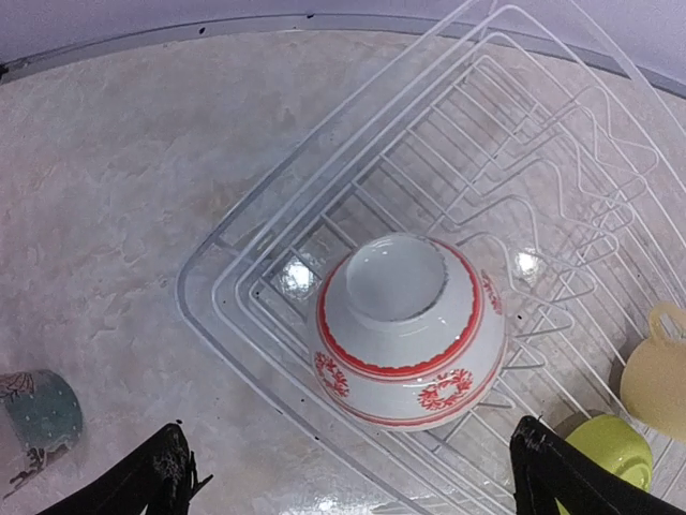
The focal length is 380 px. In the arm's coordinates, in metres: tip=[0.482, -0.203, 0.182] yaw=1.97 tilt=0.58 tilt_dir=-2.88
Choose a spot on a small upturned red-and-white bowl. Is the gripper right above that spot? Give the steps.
Small upturned red-and-white bowl: at (407, 327)
Spot straight below the gripper: (331, 384)
Offset right in the image ~ 0.031 m
Offset up in the image ~ 0.028 m
Image right, in the arm's axes = (cos(yaw), sin(yaw)) = (cos(1.97), sin(1.97)) = (-0.389, 0.921)
Image up, in the arm's axes = (-sin(yaw), cos(yaw)) = (-0.921, -0.389)
Move = offset right * image right + offset up * image up = 0.031 * (-0.389, 0.921) + 0.028 * (-0.921, -0.389) = (-0.038, 0.018) m
Goal = tip + move = (0.482, -0.203) + (-0.038, 0.018) = (0.444, -0.185) m
Distance to move = sqrt((-0.038)**2 + 0.018**2) = 0.042 m
Lined up (within 0.02 m)? 0.042 >= 0.02, so no
